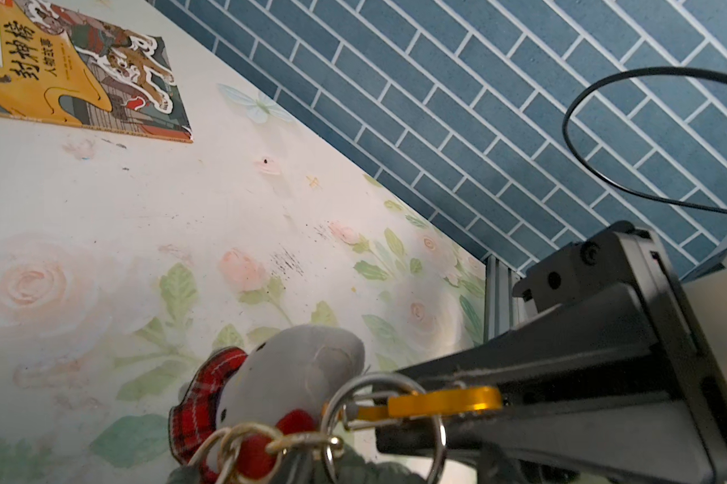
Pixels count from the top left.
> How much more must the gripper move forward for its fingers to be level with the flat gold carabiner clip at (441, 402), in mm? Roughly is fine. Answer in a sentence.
The approach depth from the fingertips to the flat gold carabiner clip at (441, 402) is about 8mm.
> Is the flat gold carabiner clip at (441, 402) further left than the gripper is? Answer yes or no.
no
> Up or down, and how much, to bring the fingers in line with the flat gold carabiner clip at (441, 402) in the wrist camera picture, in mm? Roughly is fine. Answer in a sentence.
In the gripper's frame, the flat gold carabiner clip at (441, 402) sits relative to its pointing line, up or down, at 7mm up.
